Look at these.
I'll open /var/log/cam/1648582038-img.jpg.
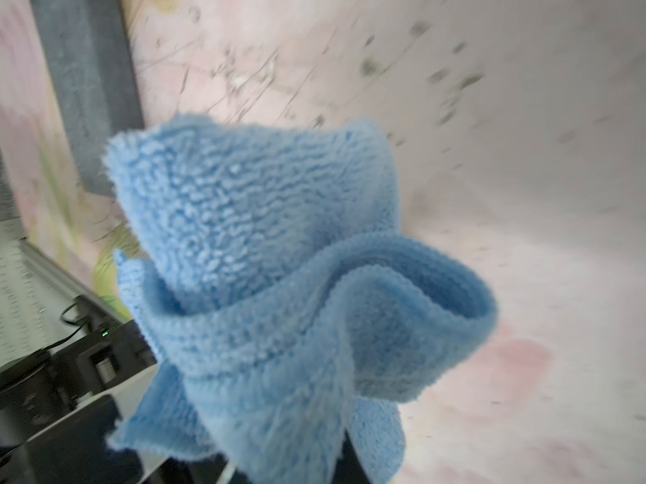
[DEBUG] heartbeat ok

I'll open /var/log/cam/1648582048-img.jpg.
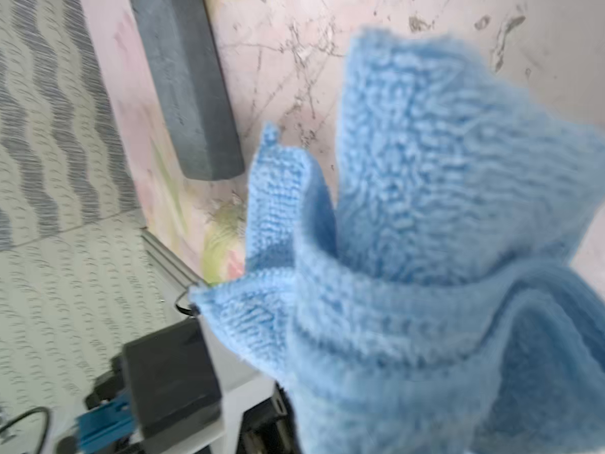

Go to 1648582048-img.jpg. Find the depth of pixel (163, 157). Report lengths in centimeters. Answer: 48.5 centimetres.
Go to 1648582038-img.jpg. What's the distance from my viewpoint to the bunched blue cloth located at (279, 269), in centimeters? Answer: 5.7 centimetres.
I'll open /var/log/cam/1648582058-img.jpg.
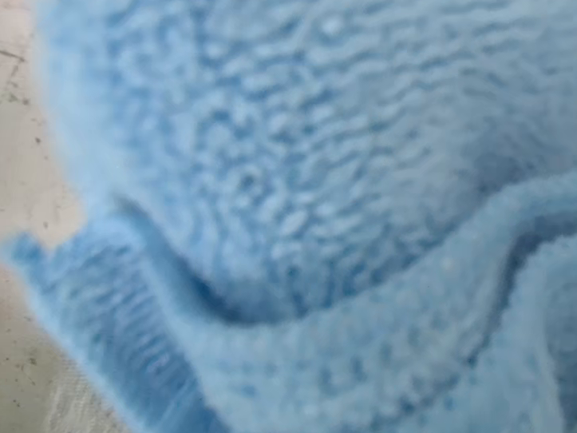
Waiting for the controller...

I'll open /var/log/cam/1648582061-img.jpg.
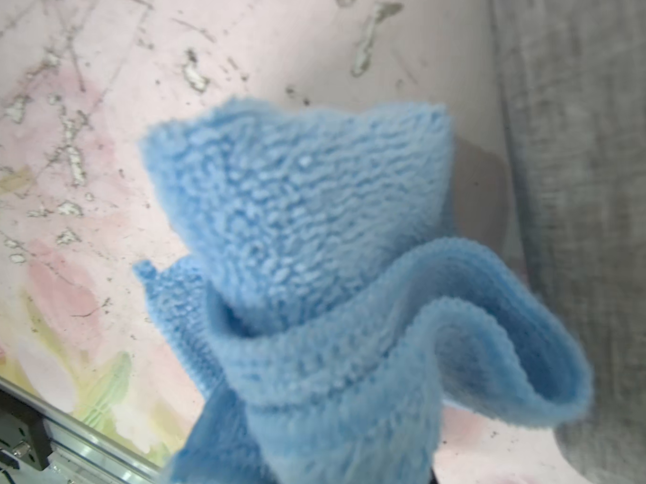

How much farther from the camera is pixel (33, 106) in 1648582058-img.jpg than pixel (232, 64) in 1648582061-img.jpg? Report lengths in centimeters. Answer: 6.4 centimetres.
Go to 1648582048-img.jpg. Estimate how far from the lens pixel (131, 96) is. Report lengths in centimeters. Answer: 50.1 centimetres.
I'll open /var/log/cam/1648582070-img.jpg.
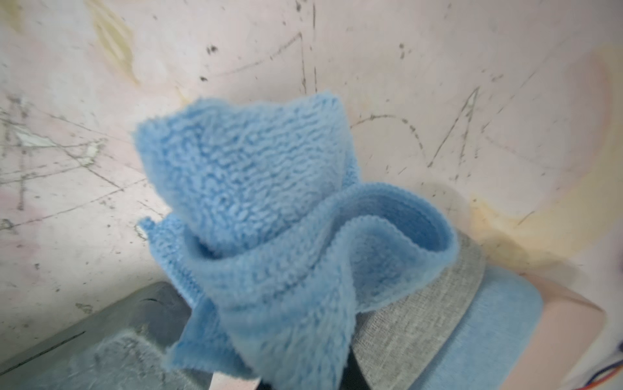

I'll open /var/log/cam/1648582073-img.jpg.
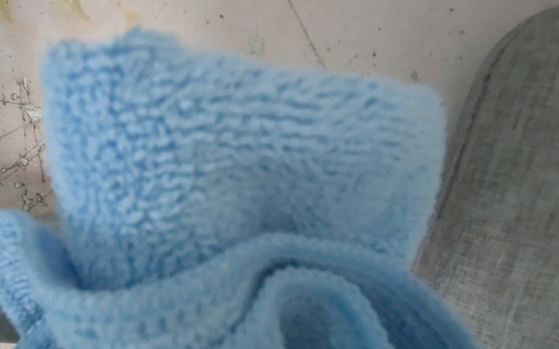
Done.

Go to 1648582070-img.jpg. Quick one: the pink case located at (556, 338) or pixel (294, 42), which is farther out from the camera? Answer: The pink case located at (556, 338).
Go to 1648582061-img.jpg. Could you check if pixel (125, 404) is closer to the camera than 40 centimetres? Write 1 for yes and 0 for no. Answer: 1
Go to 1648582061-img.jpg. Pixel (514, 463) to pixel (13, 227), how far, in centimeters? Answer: 29.4 centimetres.
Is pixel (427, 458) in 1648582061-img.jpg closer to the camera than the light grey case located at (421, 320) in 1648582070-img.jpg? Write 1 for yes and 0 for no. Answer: 1
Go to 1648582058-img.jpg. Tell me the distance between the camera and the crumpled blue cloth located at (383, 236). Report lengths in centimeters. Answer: 5.8 centimetres.
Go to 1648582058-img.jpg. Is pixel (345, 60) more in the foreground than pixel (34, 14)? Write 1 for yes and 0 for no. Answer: 1
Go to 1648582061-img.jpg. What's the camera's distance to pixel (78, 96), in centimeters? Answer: 15.5 centimetres.
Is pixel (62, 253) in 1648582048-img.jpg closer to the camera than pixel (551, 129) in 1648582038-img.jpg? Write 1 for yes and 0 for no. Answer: 0
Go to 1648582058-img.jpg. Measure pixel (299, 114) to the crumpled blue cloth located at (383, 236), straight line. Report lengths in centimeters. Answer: 1.5 centimetres.
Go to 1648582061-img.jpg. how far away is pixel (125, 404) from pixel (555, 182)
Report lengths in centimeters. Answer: 28.9 centimetres.
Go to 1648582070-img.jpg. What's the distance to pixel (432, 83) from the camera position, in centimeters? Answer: 13.2 centimetres.
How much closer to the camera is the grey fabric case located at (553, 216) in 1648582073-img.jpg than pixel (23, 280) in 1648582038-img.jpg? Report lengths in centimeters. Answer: 35.5 centimetres.
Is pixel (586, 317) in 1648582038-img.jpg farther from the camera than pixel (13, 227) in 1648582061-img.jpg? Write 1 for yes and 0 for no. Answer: 0
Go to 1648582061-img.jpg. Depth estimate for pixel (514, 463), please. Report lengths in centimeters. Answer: 13.0 centimetres.
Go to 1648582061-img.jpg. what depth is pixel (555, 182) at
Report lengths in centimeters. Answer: 6.0 centimetres.
